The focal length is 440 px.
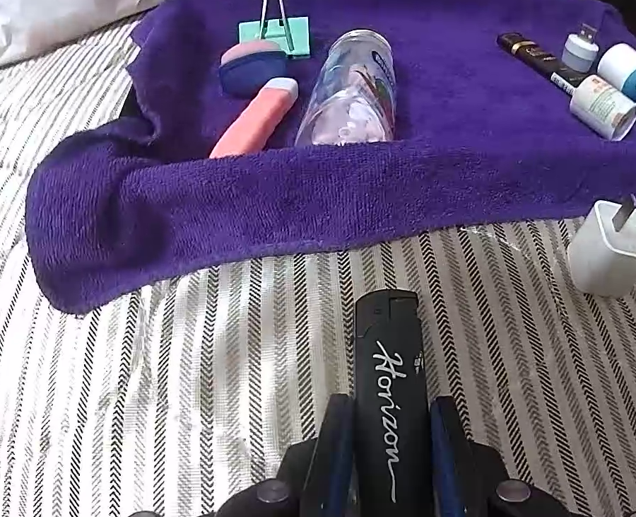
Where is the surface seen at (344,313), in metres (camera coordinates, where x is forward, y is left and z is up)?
(0.145, -0.009, -0.019)

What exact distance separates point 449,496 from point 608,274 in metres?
0.111

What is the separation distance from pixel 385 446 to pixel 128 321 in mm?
99

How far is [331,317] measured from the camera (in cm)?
14.4

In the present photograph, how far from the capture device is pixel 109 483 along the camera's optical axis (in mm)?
112

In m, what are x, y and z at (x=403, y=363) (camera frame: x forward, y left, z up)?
(0.120, -0.024, -0.030)

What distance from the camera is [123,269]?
0.482 feet

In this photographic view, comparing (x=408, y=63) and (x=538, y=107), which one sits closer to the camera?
(x=538, y=107)

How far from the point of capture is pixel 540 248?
0.158m

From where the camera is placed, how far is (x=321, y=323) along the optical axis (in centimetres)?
14.3

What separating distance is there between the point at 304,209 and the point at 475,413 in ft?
0.285

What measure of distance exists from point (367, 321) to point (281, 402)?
37 millimetres

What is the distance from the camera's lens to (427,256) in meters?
0.158

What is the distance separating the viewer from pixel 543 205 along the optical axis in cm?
15.9

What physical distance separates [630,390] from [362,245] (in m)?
0.113

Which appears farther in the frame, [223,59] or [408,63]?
[408,63]

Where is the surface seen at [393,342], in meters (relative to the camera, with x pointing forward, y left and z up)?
(0.125, -0.022, -0.025)

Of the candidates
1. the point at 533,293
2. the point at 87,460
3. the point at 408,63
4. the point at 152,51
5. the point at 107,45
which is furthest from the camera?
the point at 107,45

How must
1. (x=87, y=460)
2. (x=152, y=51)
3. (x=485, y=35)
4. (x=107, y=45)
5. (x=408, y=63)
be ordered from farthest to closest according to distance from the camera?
(x=107, y=45)
(x=485, y=35)
(x=408, y=63)
(x=152, y=51)
(x=87, y=460)

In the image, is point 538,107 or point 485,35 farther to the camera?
point 485,35

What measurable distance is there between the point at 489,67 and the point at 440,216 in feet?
0.470

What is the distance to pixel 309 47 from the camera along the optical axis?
0.235 metres

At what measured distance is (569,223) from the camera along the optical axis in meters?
0.166
